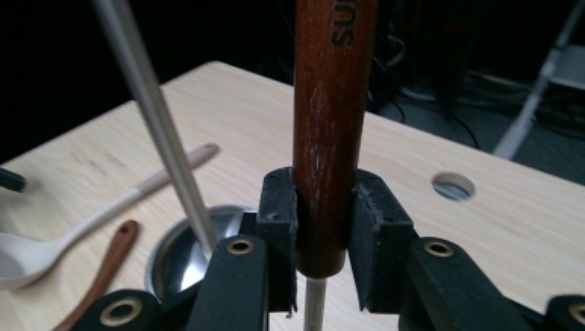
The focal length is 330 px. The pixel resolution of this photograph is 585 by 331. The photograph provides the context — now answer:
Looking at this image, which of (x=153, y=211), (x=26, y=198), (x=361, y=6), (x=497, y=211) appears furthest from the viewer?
(x=26, y=198)

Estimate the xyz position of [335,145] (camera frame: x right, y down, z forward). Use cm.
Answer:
(1.1, -0.5, 8.1)

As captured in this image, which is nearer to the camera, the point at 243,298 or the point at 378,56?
the point at 243,298

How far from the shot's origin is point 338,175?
0.278ft

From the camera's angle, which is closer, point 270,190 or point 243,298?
point 243,298

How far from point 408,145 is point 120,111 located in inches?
19.40

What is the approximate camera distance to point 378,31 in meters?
1.53

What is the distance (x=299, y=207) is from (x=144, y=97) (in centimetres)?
15.7

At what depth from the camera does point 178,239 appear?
363 mm

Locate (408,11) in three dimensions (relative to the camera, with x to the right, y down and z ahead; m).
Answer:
(0.577, -0.766, 1.652)

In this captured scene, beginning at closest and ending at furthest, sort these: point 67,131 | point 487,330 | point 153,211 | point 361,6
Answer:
1. point 487,330
2. point 361,6
3. point 153,211
4. point 67,131

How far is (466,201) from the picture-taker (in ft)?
1.26

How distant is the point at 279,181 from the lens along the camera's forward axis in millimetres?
93

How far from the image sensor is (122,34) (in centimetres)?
17.8

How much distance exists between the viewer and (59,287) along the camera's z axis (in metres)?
0.33

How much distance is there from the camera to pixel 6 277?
32.4 cm

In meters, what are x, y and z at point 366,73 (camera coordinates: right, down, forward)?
(0.017, -0.021, 0.077)

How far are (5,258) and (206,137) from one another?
0.28 m

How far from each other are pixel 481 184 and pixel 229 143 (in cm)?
34.3

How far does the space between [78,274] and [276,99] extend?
0.39m

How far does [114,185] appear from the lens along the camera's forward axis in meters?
0.44

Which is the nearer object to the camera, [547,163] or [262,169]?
[262,169]

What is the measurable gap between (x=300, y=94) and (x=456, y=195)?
37.7 cm
